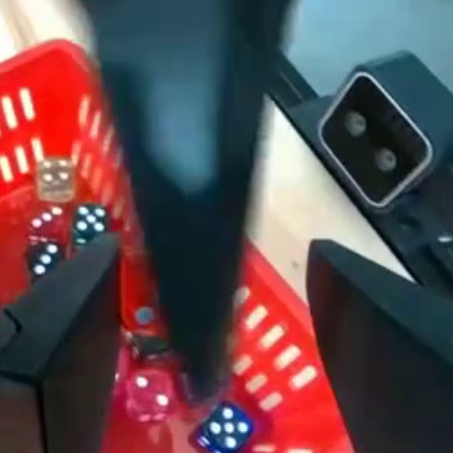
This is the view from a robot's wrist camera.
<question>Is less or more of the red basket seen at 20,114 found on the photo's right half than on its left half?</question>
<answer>less</answer>
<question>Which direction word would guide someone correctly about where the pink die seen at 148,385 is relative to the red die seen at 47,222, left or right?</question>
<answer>right</answer>
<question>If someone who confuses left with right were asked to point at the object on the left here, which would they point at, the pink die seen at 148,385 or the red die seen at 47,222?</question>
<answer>the pink die</answer>
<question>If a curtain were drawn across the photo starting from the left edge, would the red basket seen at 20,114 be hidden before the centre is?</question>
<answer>yes</answer>
